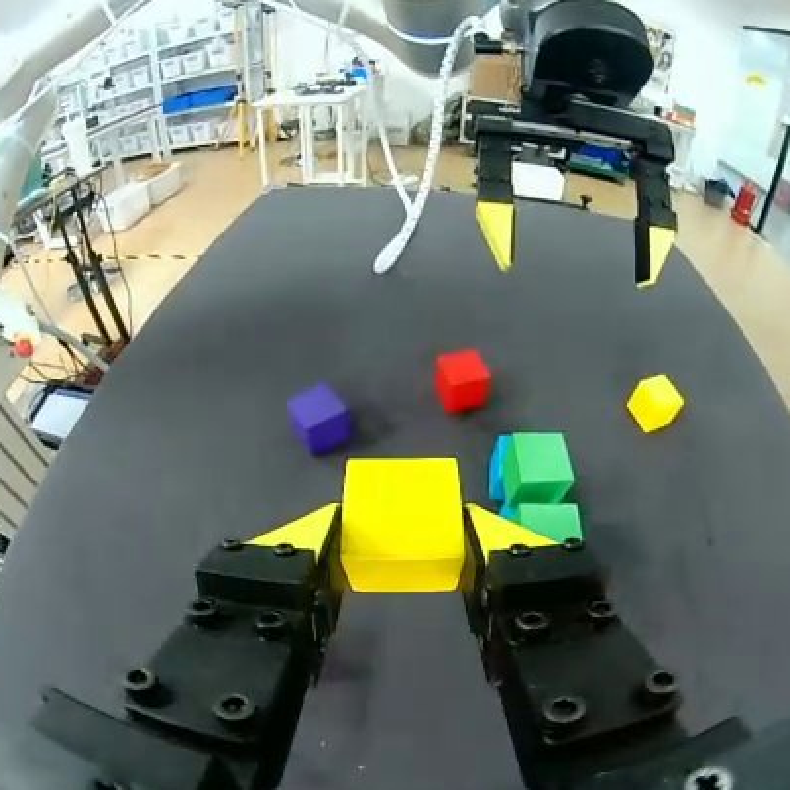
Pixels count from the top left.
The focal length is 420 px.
Left or right: which way does the red cube at (464,382) travel to reach the yellow cube at (655,401) in this shot?
Right
Is the purple cube at (319,413) narrower than a width of 6 centimetres?
Yes
Which side of the image should the green cube at (537,472) move toward to become horizontally centred?
Left
Hey, the place where the purple cube at (319,413) is: how would the green cube at (537,472) have to move to get there, in the camera's left/right, up/down and forward/back?
12.1 centimetres left, then 2.2 centimetres up, then 5.8 centimetres forward
